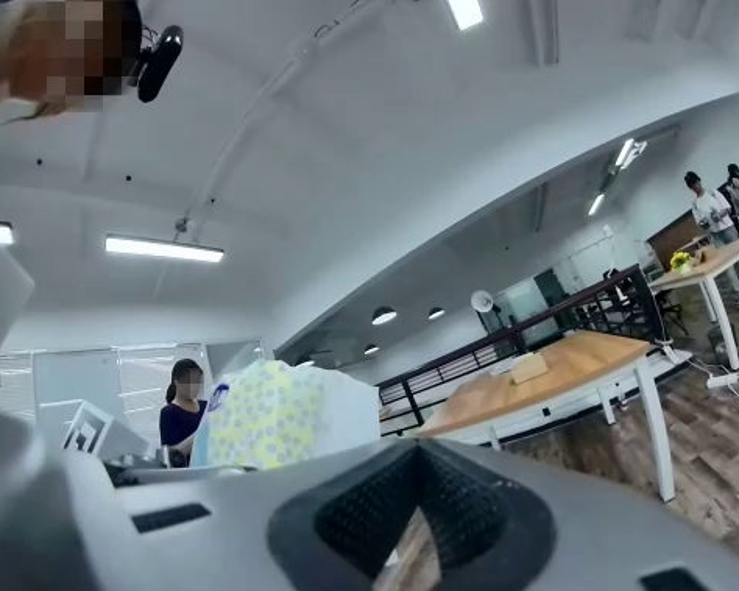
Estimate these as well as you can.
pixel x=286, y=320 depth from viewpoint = 3.71 meters
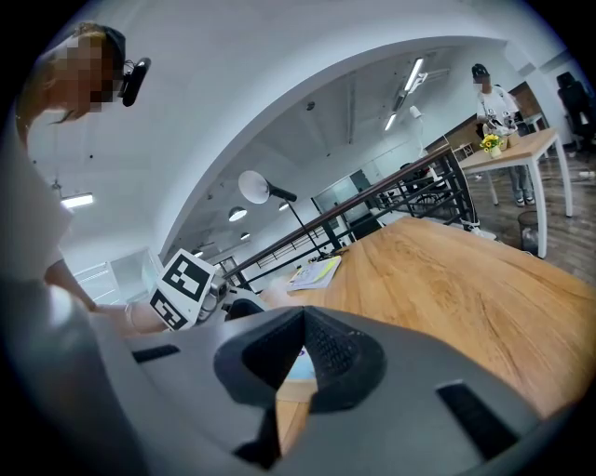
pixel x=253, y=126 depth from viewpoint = 1.17 meters
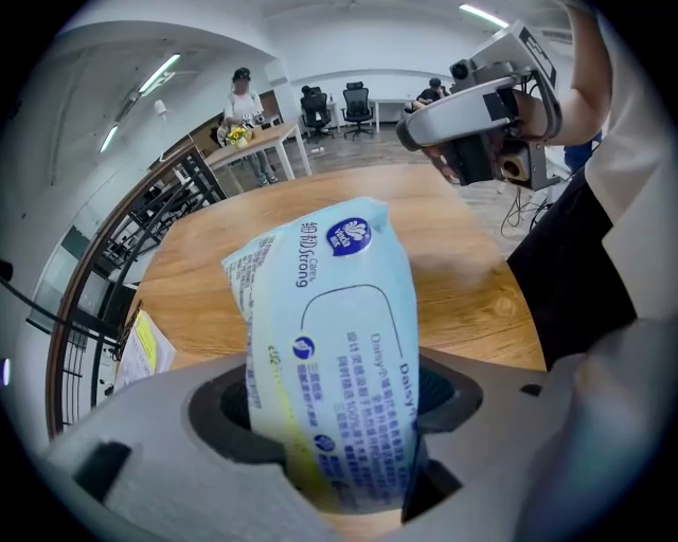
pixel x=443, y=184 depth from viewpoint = 0.34 meters
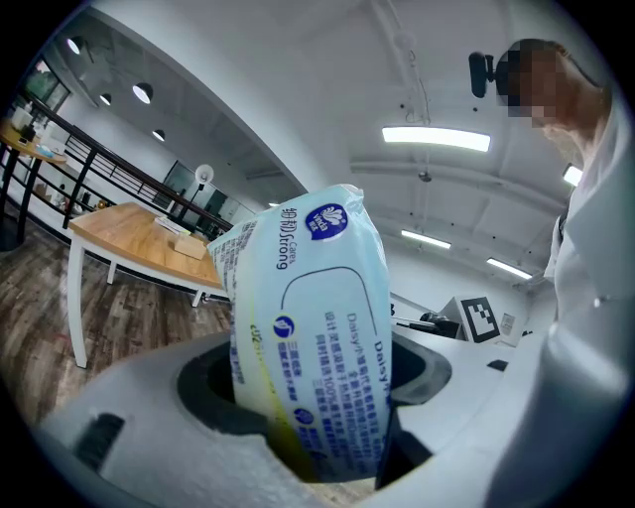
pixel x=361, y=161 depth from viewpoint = 2.89 meters
